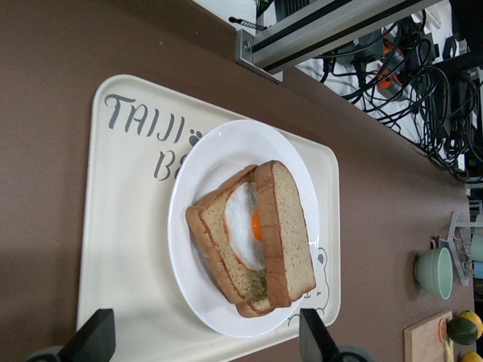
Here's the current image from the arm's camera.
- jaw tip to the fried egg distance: 151 mm
